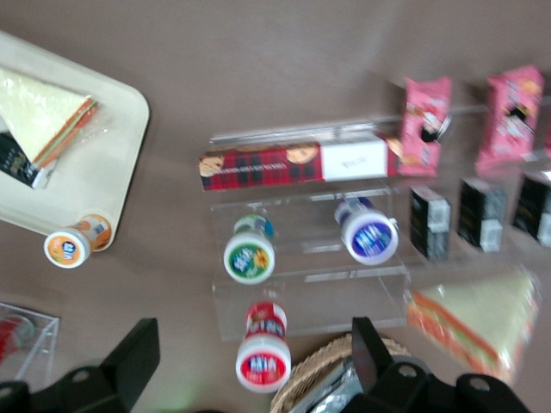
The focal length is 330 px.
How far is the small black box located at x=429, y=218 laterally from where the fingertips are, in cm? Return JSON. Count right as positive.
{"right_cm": 17.8}
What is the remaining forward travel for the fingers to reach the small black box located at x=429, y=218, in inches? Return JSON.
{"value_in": 8.8}
